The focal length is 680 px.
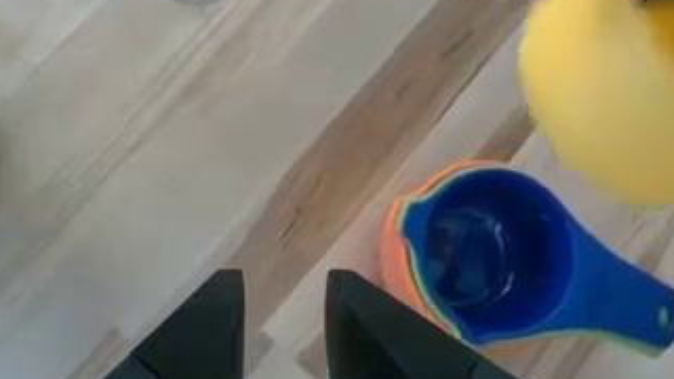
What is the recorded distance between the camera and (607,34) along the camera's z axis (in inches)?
6.41

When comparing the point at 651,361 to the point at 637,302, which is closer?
the point at 637,302

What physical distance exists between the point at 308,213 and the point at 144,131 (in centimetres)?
9.7

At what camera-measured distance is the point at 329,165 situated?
1.217 feet

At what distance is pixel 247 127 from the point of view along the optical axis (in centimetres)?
36.3

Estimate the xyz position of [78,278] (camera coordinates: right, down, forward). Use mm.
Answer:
(-130, 45, 329)

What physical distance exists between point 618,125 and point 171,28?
0.26 meters

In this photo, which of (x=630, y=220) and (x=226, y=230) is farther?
(x=630, y=220)

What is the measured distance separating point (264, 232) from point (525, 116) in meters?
0.16

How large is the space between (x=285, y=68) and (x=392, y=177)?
83 millimetres

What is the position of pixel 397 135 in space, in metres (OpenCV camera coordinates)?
(0.031, -0.029, 0.383)

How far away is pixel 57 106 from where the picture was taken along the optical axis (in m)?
0.34

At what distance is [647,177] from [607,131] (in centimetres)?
1.5

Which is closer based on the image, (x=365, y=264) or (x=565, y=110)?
(x=565, y=110)

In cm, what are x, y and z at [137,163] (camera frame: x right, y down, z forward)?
(-10.4, -1.4, 34.6)

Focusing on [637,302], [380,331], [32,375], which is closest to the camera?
[380,331]

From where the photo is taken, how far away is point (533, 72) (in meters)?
0.18

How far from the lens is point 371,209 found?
0.37 meters

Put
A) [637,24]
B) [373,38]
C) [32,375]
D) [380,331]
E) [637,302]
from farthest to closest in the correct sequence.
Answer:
[373,38], [637,302], [32,375], [637,24], [380,331]

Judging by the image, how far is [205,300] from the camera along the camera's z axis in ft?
0.30

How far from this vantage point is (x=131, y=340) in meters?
0.33

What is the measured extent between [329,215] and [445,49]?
118 millimetres

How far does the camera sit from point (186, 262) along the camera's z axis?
344 mm
